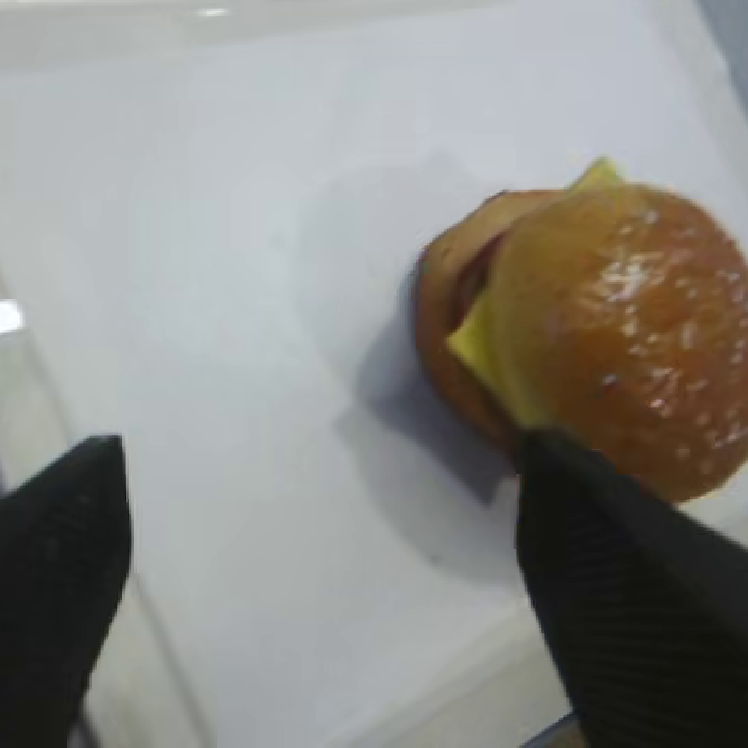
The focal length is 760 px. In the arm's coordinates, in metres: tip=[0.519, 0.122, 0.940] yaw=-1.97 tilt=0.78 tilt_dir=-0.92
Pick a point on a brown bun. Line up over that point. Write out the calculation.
Brown bun: at (449, 256)
Going straight down, the gripper lands at: (165, 533)
Offset right in the image ≈ 0.078 m
Offset up in the image ≈ 0.082 m
Image right, in the arm's axes = (cos(yaw), sin(yaw)) = (cos(-1.97), sin(-1.97)) = (-0.389, -0.921)
Image up, in the arm's axes = (-sin(yaw), cos(yaw)) = (0.921, -0.389)
Move = offset right × image right + offset up × image up = 0.078 × (-0.389, -0.921) + 0.082 × (0.921, -0.389) = (0.045, -0.104) m
Target = tip + move = (0.519, 0.122) + (0.045, -0.104) = (0.564, 0.018) m
Length of the move = √(0.045² + (-0.104)²) = 0.113 m
Lined up to begin with (within 0.02 m)? 0.113 ≥ 0.02, so no
